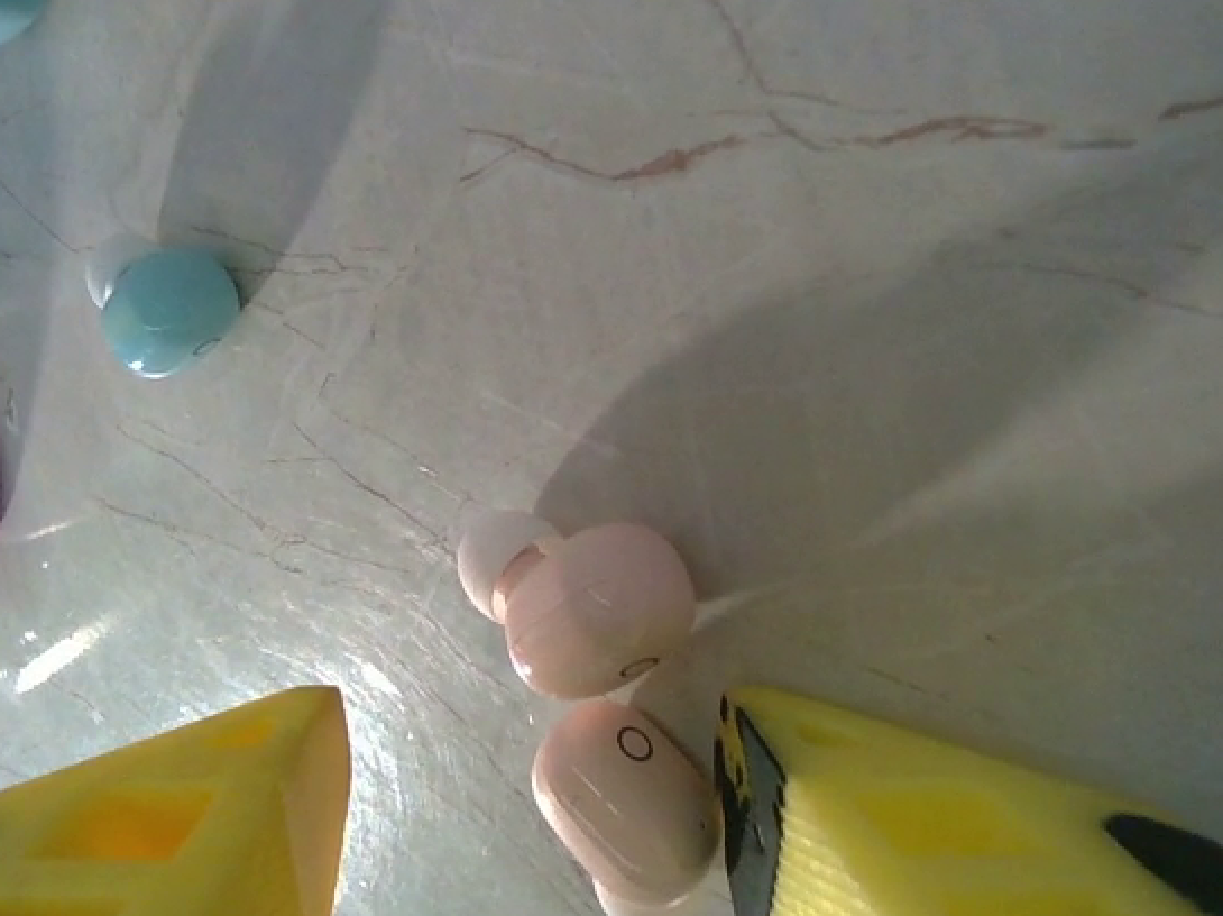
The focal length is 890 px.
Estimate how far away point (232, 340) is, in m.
0.127
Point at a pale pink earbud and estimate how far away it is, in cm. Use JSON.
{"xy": [595, 605], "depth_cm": 8.5}
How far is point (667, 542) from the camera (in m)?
0.091
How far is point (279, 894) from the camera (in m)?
0.069
